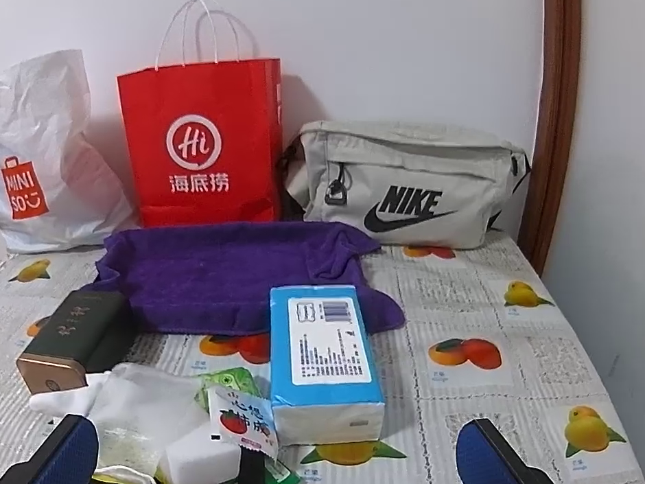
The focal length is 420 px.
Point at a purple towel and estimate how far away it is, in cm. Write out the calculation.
Pixel: (202, 279)
Endpoints: (94, 282), (363, 275)
Apparent size = √((363 − 94)² + (282 − 275)²) = 269 px
Real size ≈ 33.7 cm
Distance = focal length × real size / apparent size = 420 × 33.7 / 269 = 52.6 cm
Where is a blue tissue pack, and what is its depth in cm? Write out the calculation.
Pixel: (324, 381)
Endpoints: (270, 365), (374, 363)
Apparent size = √((374 − 270)² + (365 − 363)²) = 104 px
Real size ≈ 8.7 cm
Distance = focal length × real size / apparent size = 420 × 8.7 / 104 = 35.1 cm
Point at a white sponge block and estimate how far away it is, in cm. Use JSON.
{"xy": [198, 461], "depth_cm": 26.8}
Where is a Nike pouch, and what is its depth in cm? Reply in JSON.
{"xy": [404, 182], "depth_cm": 57.8}
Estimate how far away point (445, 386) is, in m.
0.391
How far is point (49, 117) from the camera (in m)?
0.514
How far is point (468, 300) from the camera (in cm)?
51.1
